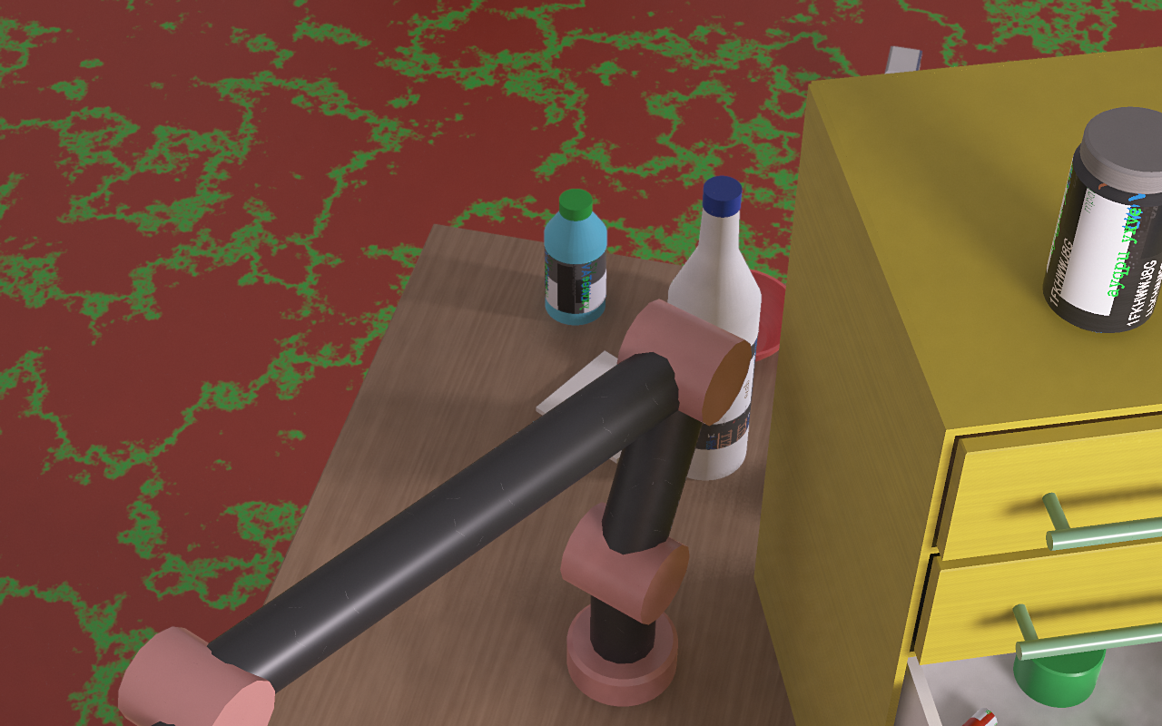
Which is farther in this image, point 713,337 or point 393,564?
point 713,337

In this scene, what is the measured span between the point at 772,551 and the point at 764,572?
0.043m

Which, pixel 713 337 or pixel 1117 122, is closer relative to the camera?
pixel 1117 122

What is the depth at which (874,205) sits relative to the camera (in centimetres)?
117.6

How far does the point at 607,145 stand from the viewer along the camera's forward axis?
129.04 inches

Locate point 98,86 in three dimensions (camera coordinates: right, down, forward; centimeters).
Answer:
(-83.5, -47.9, 338.2)

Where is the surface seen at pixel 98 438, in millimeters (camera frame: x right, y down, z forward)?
(-694, 109, 2810)

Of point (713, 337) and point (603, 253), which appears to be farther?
point (603, 253)

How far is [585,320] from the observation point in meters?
1.831

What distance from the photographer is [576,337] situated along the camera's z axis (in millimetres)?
1822

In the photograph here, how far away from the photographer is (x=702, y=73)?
3.416m

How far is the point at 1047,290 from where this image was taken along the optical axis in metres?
1.107

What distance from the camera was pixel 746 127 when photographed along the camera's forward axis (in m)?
3.313

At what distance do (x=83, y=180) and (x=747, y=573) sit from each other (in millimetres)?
1907

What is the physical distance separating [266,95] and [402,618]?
6.353 feet

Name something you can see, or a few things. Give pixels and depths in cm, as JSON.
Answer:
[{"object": "jar", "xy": [1110, 225], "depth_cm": 104.0}]

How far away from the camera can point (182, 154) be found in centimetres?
325.5

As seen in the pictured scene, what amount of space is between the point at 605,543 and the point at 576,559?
0.083ft
